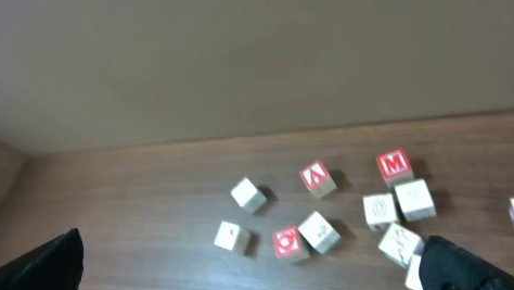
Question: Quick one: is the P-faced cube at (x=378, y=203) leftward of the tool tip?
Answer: No.

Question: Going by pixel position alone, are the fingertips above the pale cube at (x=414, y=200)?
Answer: No.

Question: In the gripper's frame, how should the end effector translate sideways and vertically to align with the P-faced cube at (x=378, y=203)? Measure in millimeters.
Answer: Right: 135 millimeters; down: 164 millimeters.

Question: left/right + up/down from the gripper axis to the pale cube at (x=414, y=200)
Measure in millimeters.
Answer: Right: 166 millimeters; down: 150 millimeters.

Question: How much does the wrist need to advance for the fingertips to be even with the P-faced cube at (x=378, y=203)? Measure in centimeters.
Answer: 23.6 centimeters.

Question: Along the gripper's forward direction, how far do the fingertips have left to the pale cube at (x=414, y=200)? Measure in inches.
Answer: 8.8 inches.

